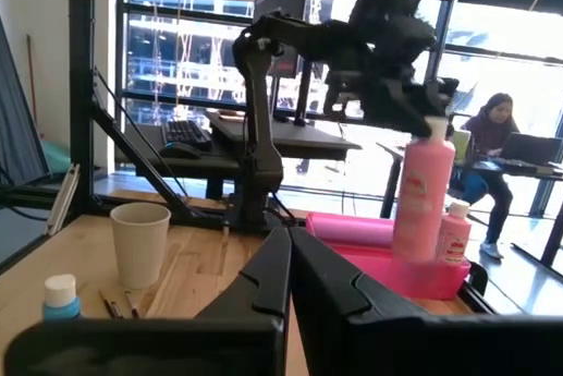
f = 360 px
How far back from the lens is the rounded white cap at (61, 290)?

Approximately 336 mm.

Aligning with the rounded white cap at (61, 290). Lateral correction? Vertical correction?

201 mm left and 161 mm down.

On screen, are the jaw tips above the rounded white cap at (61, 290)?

Yes.

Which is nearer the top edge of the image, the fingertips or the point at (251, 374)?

The fingertips.

